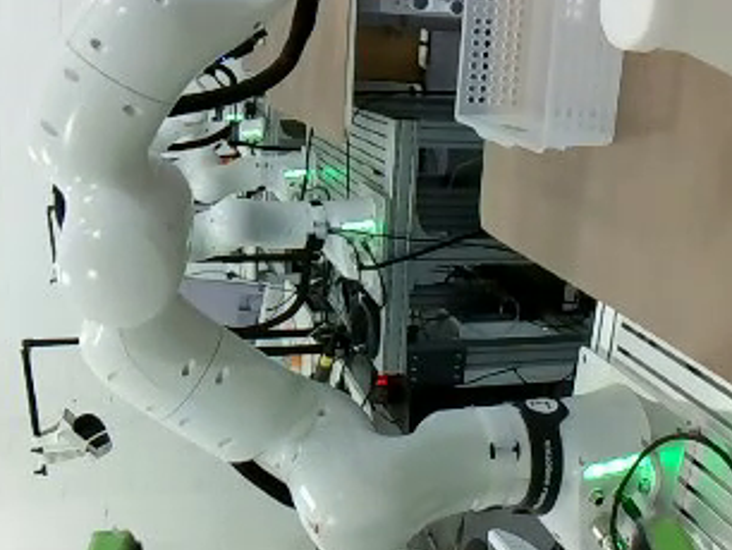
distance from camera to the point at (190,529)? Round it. 4.0 metres from the camera.
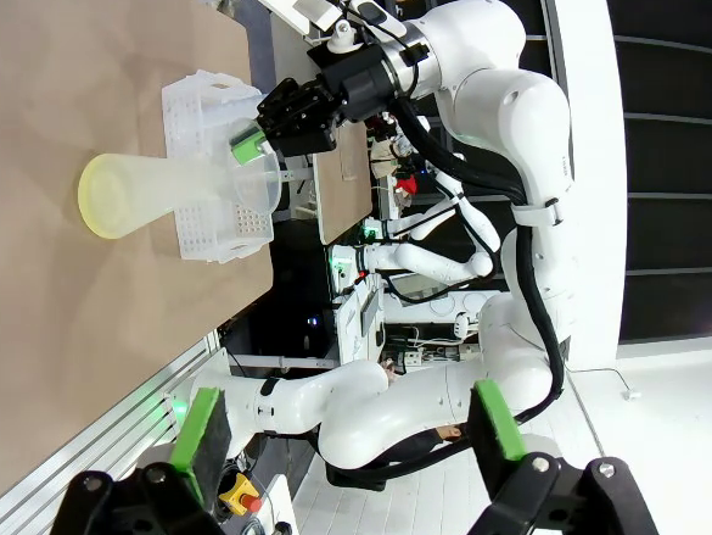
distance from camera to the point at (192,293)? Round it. 0.7 metres from the camera.
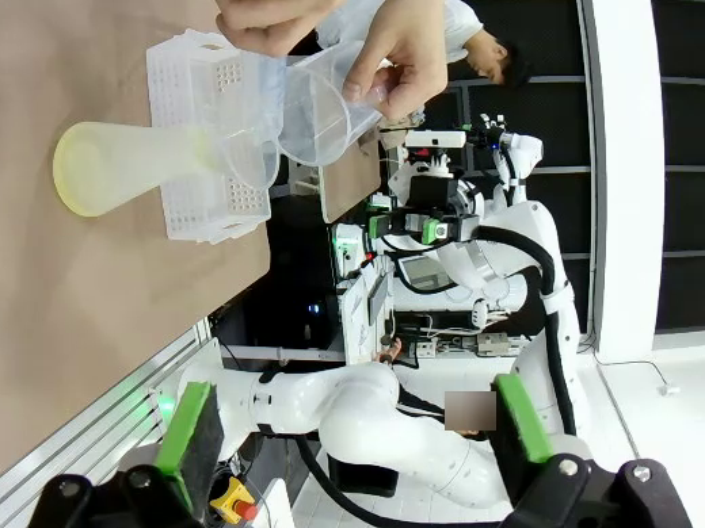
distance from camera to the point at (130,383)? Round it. 0.7 metres from the camera.
